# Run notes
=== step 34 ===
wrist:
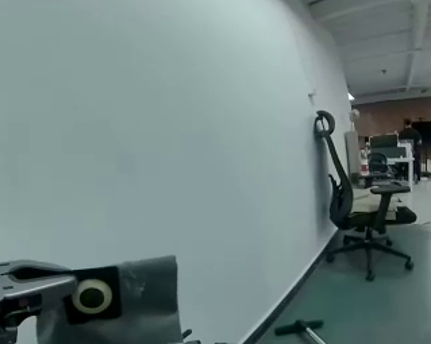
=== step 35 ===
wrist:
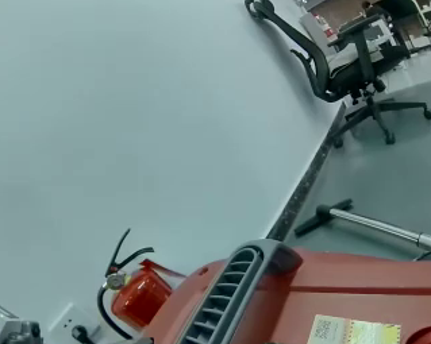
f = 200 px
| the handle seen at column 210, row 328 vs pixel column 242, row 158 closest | handle seen at column 210, row 328 |
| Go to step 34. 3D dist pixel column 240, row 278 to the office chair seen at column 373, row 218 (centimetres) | 100 |
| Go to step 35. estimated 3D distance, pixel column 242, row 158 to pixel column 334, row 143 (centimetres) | 93 |
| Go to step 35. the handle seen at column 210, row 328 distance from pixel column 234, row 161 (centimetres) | 70 |
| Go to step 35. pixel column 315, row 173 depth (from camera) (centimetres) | 113 |
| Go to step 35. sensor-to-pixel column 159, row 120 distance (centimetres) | 62 |
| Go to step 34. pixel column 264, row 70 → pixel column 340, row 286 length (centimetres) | 138 |
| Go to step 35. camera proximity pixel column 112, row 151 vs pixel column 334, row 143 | pixel column 112, row 151 |
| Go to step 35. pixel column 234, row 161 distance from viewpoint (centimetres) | 76 |
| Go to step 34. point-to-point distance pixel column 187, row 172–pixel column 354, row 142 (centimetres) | 238 |
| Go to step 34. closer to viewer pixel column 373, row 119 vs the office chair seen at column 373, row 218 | office chair seen at column 373, row 218 |
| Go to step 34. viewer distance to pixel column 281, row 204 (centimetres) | 104 |
